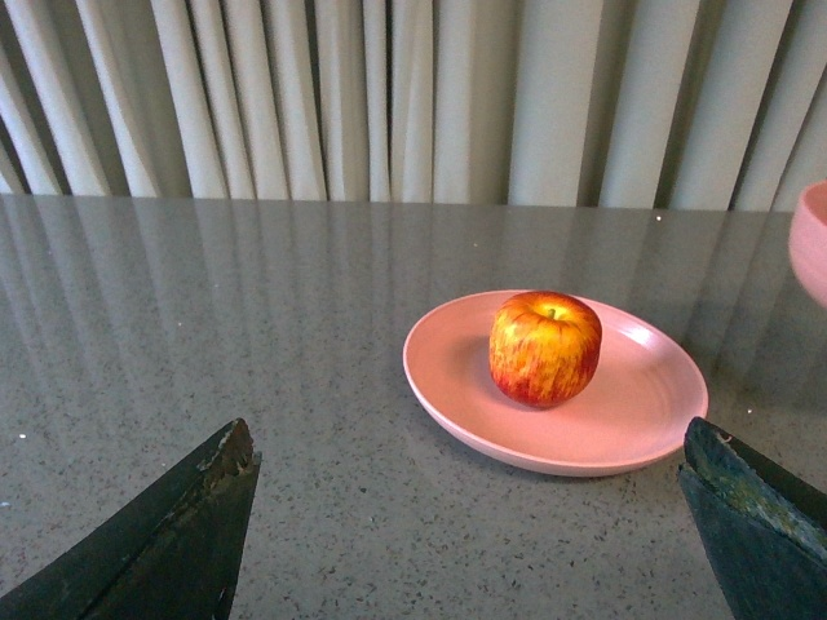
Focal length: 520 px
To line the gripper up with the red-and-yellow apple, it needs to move 6.8cm to the right.
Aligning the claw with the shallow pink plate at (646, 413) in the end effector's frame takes 14.1cm to the right and 14.9cm down.
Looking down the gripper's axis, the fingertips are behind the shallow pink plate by 17.7cm.
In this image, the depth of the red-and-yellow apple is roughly 29.8cm.
